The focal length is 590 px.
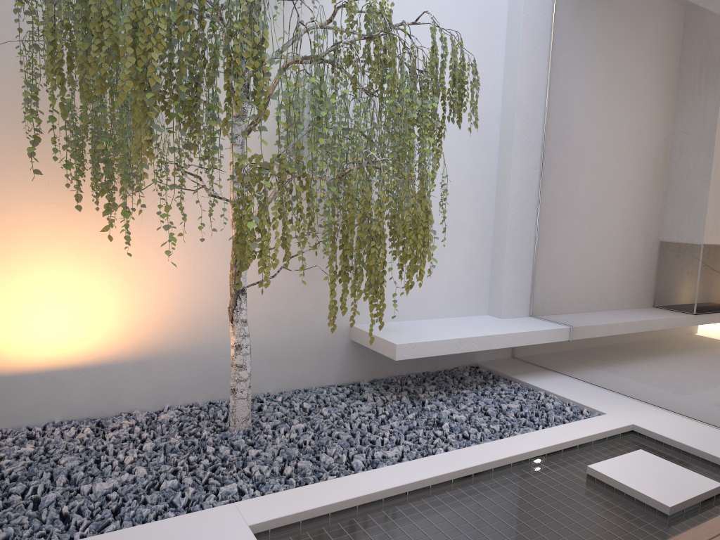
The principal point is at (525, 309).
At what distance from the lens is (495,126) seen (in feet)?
15.0

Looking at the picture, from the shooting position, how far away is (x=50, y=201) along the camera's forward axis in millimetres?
2979

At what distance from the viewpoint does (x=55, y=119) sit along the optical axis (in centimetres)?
269

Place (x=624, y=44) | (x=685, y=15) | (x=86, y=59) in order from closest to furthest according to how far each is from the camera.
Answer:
1. (x=86, y=59)
2. (x=685, y=15)
3. (x=624, y=44)

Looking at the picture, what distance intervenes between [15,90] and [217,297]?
1.35 meters

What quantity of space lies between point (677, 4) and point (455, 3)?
157 centimetres

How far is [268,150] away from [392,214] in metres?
1.35

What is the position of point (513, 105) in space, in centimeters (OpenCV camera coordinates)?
(-13, -154, 447)

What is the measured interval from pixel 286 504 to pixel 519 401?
1827 mm

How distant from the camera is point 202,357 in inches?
139

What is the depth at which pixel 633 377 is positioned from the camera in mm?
4040

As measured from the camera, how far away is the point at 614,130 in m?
4.09

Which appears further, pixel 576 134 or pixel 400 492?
pixel 576 134

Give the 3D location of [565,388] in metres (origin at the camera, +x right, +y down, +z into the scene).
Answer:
(0.29, 0.56, 4.22)

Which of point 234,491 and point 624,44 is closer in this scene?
point 234,491

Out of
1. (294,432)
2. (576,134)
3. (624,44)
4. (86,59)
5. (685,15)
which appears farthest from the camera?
(576,134)

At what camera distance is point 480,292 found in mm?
4750

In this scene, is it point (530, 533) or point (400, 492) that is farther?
point (400, 492)

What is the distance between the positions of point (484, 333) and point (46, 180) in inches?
99.5

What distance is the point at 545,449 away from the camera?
311 centimetres

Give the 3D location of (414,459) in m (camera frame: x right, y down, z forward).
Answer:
(-0.54, 0.74, 2.94)

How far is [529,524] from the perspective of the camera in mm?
2406

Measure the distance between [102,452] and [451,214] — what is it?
102 inches
